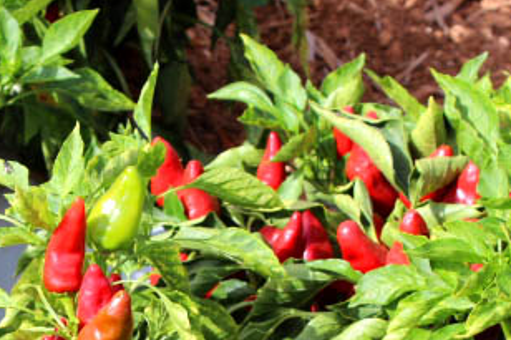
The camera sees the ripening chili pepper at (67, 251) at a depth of 877 millimeters.
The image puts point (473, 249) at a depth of 955 millimeters.
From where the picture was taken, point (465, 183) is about 1105 millimeters away.
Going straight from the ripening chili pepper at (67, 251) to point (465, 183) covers 341 millimeters.
